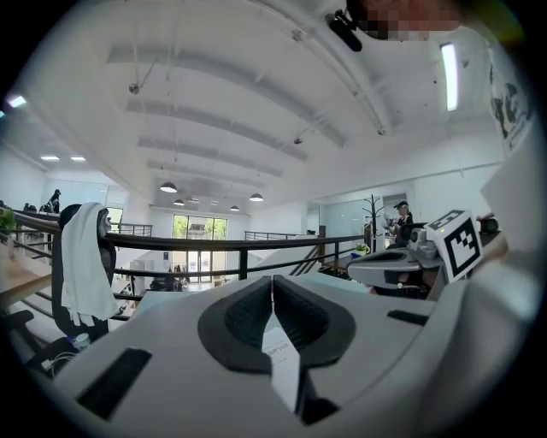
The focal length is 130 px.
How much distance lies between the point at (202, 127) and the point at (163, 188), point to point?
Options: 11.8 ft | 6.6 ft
6.6 ft
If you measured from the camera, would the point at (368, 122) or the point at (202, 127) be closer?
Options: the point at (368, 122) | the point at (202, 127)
the point at (368, 122)
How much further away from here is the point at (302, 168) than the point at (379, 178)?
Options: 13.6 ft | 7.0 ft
7.0 ft
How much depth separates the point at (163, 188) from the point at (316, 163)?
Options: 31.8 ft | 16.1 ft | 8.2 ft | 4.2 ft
4.2 ft
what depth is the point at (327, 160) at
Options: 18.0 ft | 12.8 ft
12.8 ft
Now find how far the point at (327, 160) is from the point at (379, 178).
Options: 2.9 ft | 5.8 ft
5.8 ft
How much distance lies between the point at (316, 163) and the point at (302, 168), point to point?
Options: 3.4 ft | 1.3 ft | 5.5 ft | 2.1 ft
2.1 ft
